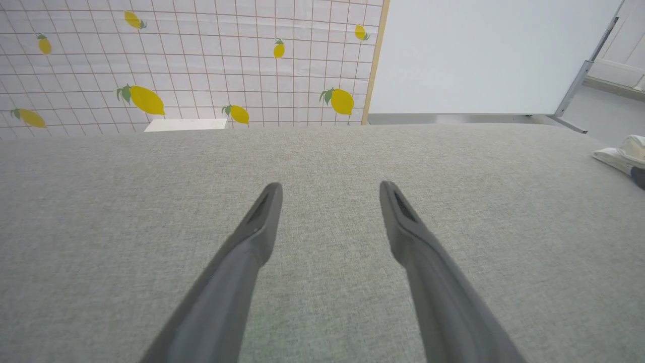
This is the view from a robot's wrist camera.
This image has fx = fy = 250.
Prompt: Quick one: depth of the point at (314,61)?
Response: 703 mm

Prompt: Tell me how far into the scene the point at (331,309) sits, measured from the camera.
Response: 138 mm

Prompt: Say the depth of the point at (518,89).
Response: 1089 mm

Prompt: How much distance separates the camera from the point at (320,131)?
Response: 308 mm

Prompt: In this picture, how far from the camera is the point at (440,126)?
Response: 352 mm

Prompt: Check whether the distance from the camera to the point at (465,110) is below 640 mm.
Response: Nope

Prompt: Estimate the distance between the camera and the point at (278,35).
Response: 647 mm

